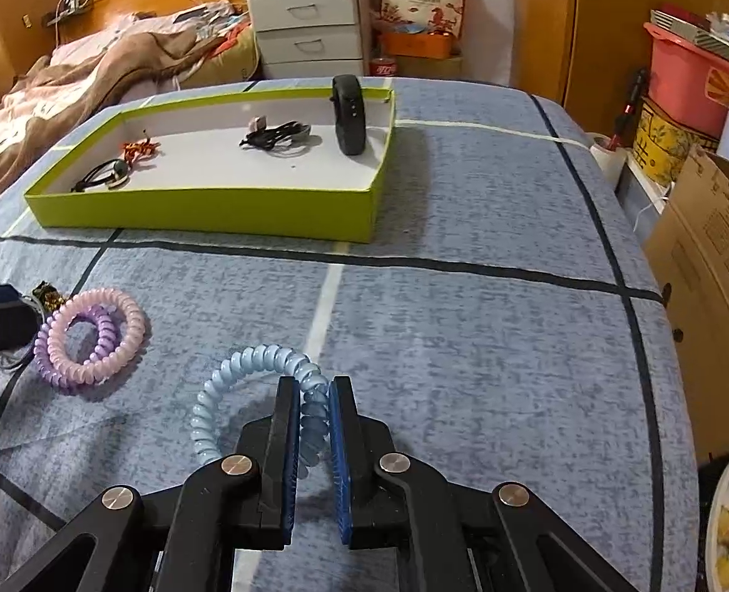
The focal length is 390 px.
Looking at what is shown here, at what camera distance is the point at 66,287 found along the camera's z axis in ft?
0.62

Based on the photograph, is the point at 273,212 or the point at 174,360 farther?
the point at 273,212

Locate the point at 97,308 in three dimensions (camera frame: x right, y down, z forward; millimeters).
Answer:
(-138, 7, 165)

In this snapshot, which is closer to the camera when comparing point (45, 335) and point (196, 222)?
point (45, 335)

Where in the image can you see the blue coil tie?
(243,368)

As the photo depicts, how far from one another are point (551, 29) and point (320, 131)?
1.00 m

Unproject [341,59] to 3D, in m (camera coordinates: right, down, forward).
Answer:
(-0.054, -0.842, 1.188)

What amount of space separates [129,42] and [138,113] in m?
0.83

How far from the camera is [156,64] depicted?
0.81m

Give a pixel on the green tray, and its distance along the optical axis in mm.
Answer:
[219,214], 199 mm

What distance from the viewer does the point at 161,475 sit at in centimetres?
12.1

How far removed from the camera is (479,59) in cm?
147.3

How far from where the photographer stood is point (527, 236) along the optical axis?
0.665 feet

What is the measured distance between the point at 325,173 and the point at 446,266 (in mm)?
110

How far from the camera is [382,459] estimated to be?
0.08 meters

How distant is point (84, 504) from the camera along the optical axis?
0.353 ft

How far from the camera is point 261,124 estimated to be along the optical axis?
280 mm

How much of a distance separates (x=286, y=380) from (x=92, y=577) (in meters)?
0.08
